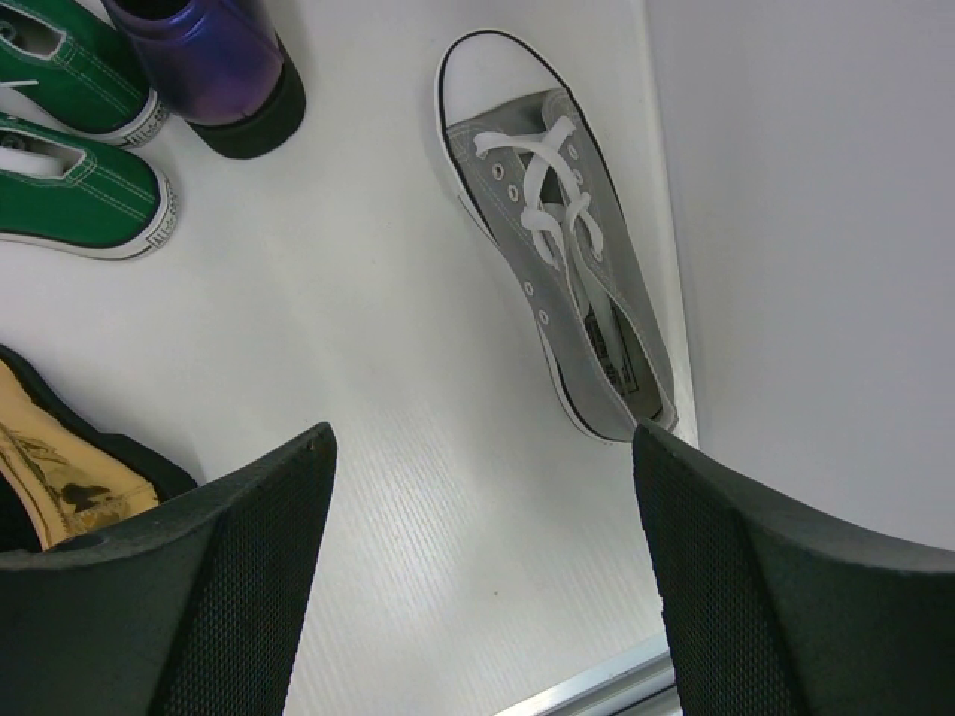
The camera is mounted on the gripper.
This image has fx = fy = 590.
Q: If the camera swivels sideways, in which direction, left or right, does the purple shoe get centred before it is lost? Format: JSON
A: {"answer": "left"}
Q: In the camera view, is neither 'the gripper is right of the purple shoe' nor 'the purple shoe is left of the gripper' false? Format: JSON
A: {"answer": "yes"}
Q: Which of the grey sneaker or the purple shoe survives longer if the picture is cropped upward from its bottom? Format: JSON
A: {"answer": "the purple shoe"}
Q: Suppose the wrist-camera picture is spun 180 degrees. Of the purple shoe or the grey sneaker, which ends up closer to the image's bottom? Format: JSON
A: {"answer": "the purple shoe"}
